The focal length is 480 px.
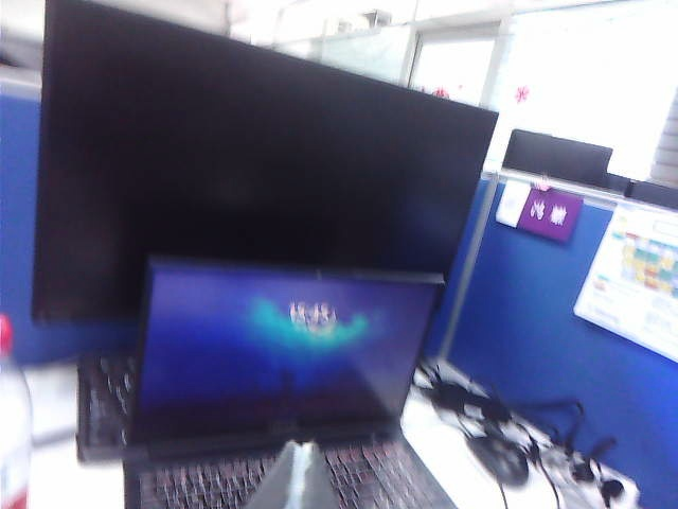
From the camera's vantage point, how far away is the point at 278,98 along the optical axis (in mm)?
584

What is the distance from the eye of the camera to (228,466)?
1.814ft

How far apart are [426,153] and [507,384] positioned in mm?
548

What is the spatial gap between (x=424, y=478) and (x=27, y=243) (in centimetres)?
58.8

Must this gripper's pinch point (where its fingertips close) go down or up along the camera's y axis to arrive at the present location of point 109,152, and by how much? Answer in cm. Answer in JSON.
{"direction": "up", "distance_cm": 14.9}

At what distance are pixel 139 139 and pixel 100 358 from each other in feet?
0.978

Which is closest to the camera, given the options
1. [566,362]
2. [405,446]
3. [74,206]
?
[74,206]

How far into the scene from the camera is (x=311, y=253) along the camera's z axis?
689mm

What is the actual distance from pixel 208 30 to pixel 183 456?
475 mm

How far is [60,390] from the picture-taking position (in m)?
0.644

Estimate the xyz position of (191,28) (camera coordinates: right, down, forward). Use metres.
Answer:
(-0.166, -0.242, 0.513)

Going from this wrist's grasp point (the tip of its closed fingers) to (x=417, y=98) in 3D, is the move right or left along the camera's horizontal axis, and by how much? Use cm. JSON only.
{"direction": "right", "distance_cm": 10.8}

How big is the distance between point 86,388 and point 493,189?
33.42 inches

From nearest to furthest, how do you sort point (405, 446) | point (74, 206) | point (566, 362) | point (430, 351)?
1. point (74, 206)
2. point (405, 446)
3. point (566, 362)
4. point (430, 351)

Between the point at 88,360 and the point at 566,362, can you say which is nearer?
the point at 88,360

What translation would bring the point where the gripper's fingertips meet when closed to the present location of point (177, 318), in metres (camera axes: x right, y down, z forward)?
(-0.167, 0.027, 0.403)

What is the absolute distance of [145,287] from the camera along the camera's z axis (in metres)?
0.474

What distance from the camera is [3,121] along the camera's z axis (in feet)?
1.850

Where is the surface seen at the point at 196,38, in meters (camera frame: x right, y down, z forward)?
(-0.162, -0.233, 0.519)

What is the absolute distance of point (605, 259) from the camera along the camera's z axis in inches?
32.91

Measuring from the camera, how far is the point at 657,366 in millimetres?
756

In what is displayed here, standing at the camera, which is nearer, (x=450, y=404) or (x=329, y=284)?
(x=329, y=284)

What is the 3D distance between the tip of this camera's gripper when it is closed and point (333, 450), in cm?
56.6

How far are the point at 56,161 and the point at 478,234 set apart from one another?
0.839m

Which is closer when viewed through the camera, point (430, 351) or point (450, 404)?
point (450, 404)

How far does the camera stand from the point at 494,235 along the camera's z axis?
104.6 centimetres

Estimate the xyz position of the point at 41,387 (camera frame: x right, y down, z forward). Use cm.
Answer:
(-40.5, 17.4, 63.9)
